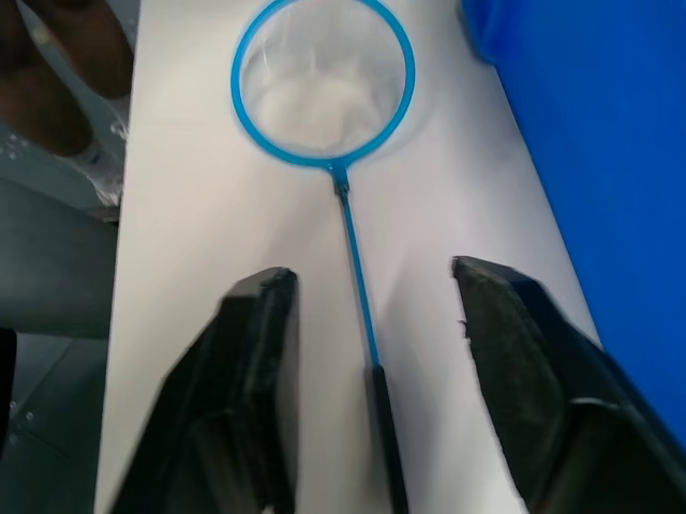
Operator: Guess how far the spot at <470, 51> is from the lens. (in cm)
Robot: approximately 17.9 cm
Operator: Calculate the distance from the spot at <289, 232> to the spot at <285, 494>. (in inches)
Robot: approximately 3.7 in
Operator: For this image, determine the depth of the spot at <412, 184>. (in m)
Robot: approximately 0.156 m
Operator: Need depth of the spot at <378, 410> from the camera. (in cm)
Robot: approximately 12.1 cm
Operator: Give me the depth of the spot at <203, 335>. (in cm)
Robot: approximately 7.1 cm
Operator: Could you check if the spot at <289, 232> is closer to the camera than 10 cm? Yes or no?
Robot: no
